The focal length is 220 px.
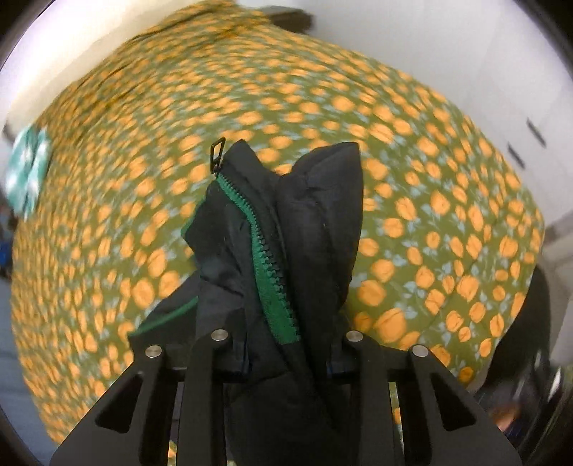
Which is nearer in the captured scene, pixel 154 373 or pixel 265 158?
pixel 154 373

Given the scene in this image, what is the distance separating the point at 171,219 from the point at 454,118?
705mm

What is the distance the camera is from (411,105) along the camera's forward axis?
0.41 meters

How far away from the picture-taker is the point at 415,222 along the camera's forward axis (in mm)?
341

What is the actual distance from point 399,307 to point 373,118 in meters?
0.39

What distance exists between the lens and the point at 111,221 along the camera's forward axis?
0.40 meters

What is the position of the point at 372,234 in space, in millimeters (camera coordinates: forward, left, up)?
(344, -145, 4)

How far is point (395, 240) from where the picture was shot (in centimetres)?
33.6

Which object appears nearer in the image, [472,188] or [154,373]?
[154,373]

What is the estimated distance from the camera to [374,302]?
0.31 metres

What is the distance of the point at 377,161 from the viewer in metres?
0.39

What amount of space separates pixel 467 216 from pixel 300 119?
0.41 metres

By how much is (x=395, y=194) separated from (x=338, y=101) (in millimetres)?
260

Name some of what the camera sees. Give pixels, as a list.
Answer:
- green zipper (265, 251)
- black padded jacket (308, 229)

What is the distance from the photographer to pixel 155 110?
0.56 metres

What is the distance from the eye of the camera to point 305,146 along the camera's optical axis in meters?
0.41

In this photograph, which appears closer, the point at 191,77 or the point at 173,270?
the point at 173,270

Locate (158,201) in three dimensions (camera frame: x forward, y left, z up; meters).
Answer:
(0.402, 0.262, 0.075)
